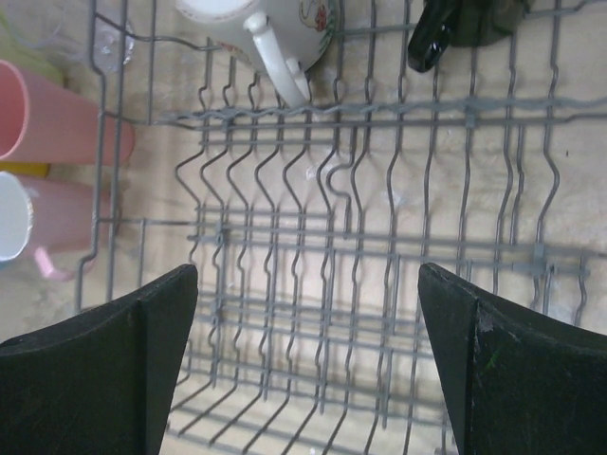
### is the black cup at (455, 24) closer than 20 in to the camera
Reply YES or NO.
YES

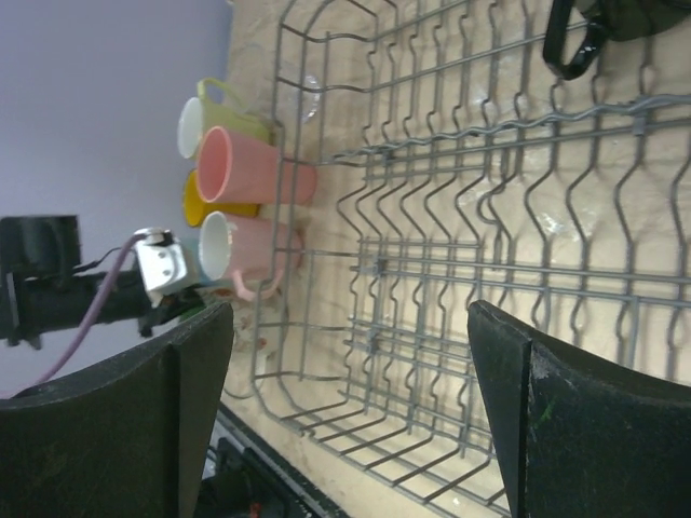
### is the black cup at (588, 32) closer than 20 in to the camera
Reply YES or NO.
YES

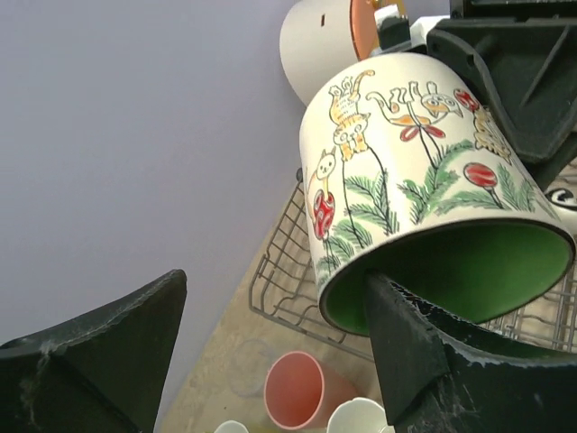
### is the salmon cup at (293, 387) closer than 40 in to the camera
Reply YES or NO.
YES

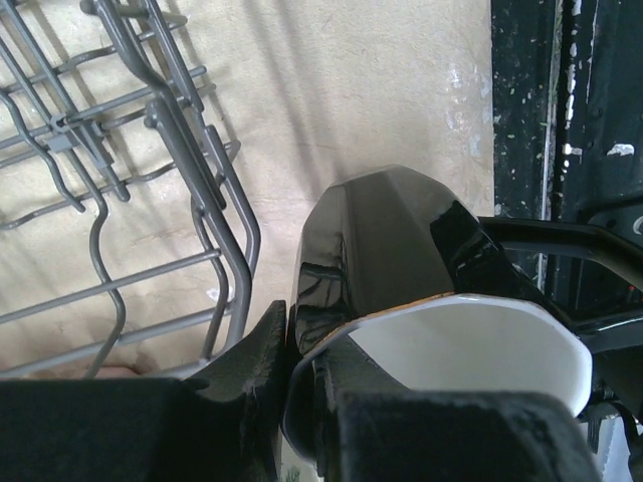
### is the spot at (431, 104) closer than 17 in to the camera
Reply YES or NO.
YES

